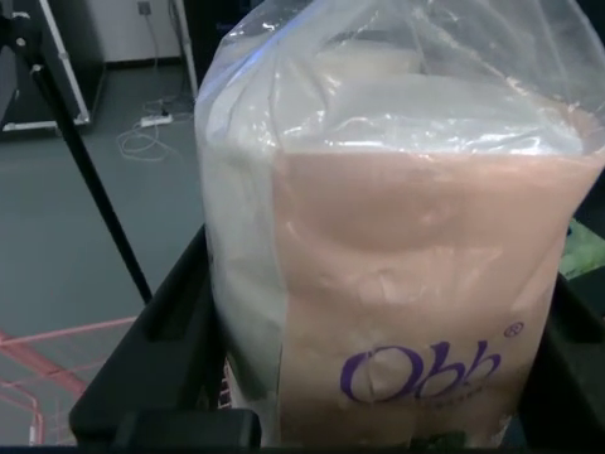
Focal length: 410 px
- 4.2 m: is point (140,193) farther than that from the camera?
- No.
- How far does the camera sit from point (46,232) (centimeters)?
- 178.6 cm.
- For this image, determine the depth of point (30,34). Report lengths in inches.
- That's 24.0 in.
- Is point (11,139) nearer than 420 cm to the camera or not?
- Yes.
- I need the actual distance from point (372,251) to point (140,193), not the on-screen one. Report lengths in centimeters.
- My estimate is 203.2 cm.
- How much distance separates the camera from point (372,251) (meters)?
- I'd estimate 0.070 m.
